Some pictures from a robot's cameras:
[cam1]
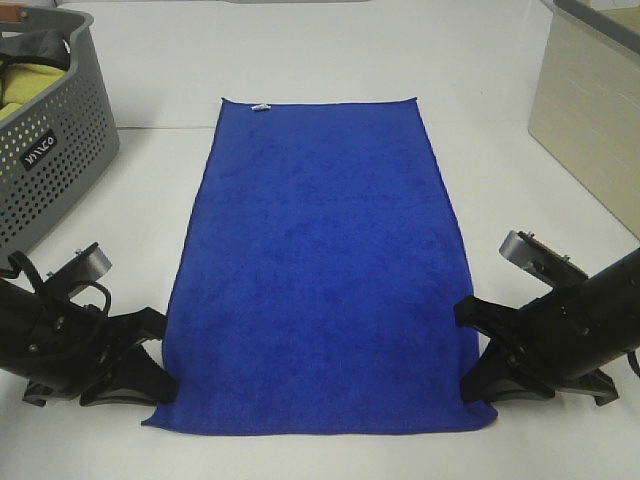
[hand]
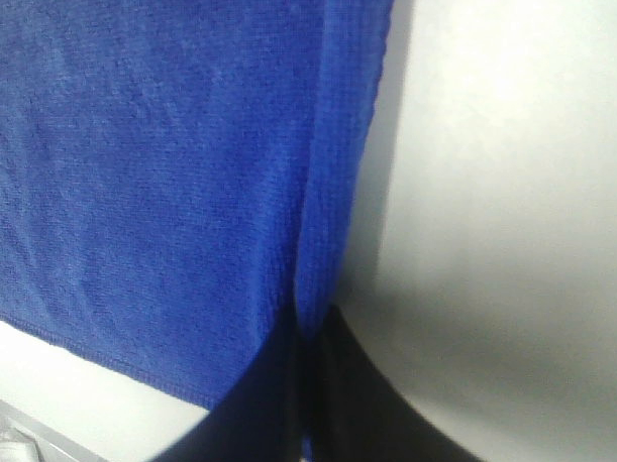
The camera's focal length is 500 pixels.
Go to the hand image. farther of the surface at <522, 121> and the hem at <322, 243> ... The hem at <322, 243>
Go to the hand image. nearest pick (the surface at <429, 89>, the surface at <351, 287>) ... The surface at <429, 89>
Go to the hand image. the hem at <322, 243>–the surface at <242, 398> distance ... 3 centimeters
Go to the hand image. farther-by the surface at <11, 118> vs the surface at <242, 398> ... 6 centimeters
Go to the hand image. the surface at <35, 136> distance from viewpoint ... 14 centimeters
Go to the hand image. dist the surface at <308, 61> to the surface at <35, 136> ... 9 centimeters
